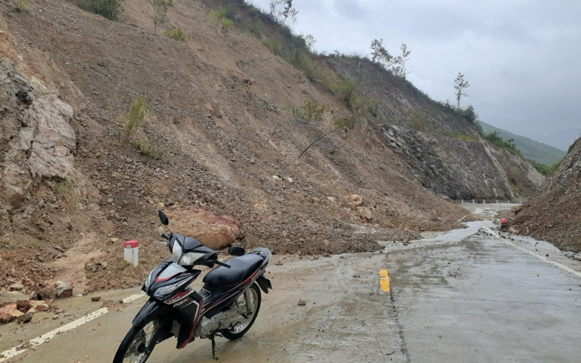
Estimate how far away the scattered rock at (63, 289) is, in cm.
591.2
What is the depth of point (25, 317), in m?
4.79
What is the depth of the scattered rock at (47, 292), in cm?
580.1
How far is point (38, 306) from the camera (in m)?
5.29
